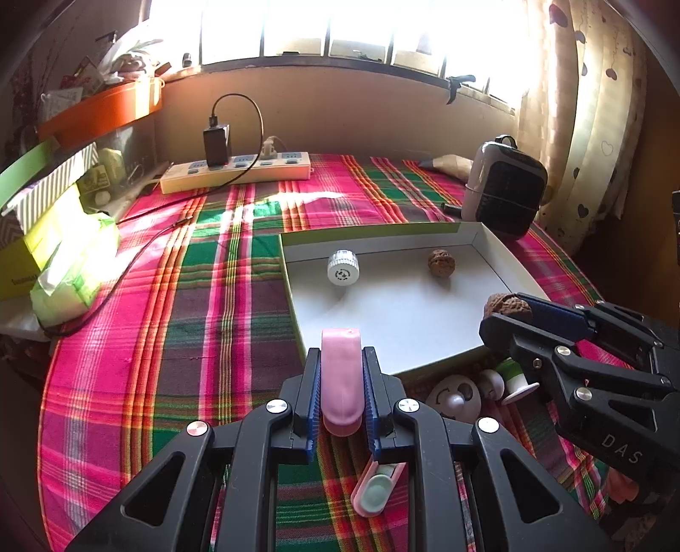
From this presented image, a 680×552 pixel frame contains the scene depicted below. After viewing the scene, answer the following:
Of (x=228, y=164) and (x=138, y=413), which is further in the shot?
(x=228, y=164)

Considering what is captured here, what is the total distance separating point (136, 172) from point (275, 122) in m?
0.32

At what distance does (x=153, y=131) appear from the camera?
388 mm

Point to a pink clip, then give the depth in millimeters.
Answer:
(341, 374), 104 millimeters

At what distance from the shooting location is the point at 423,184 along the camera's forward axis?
43.5 centimetres

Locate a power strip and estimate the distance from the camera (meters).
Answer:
[236,172], 0.353 meters

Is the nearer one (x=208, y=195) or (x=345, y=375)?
(x=345, y=375)

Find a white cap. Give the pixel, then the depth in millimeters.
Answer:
(343, 267), 216 millimeters

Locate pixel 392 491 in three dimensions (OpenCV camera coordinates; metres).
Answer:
(0.032, 0.123, 0.121)

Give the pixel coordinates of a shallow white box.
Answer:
(425,314)

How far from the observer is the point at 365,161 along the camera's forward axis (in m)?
0.48

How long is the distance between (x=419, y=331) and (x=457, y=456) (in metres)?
0.15

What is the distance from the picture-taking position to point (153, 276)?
217 millimetres

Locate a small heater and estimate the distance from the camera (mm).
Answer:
[506,191], 278 mm

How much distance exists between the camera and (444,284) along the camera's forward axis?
249 millimetres

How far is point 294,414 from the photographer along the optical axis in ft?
0.25

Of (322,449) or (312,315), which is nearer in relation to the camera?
(322,449)

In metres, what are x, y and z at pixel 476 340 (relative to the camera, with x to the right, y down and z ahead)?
(0.119, 0.045, 0.204)

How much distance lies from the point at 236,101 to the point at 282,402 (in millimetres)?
589

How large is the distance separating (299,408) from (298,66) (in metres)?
0.60

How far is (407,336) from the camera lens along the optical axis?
201mm

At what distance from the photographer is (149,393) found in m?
0.14

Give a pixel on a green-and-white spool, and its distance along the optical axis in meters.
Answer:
[512, 378], 0.157 meters
